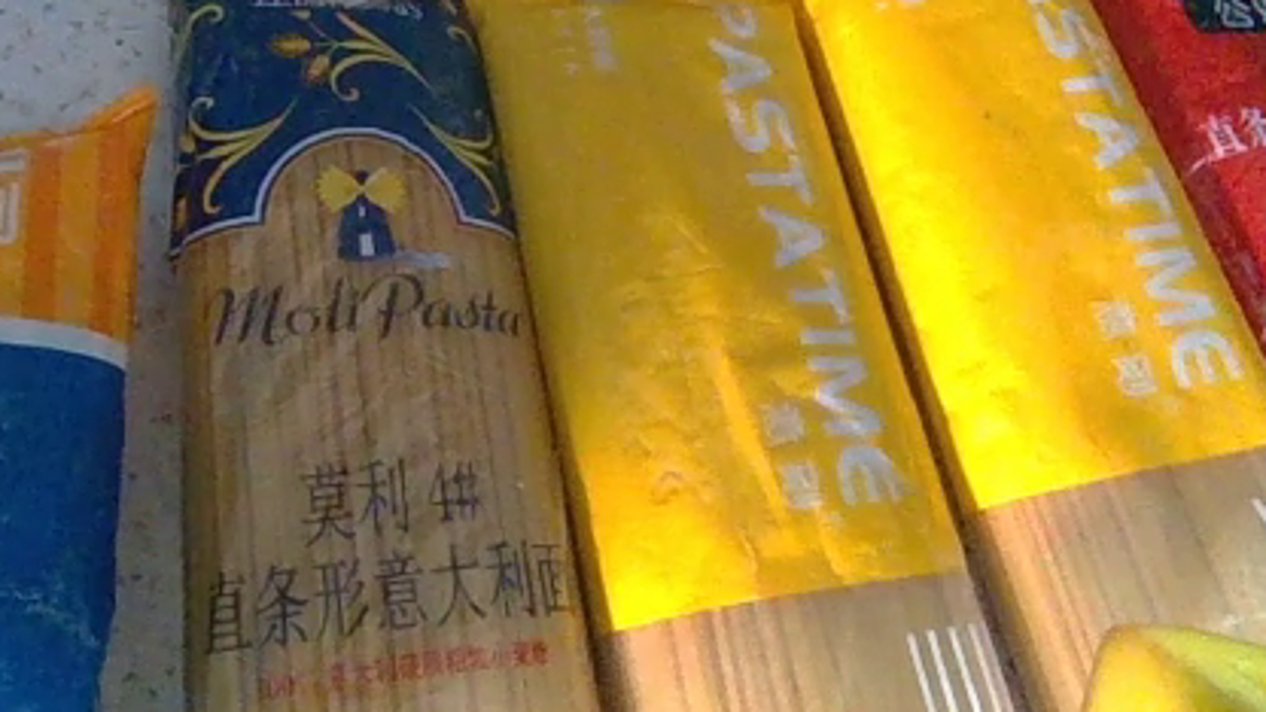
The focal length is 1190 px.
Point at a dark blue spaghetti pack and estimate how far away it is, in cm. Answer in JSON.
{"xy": [366, 527], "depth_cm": 21.9}
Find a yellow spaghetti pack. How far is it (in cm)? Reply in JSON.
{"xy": [747, 497], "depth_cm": 23.6}
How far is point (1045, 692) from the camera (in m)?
0.240
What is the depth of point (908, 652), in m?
0.231
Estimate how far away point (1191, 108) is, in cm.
29.5
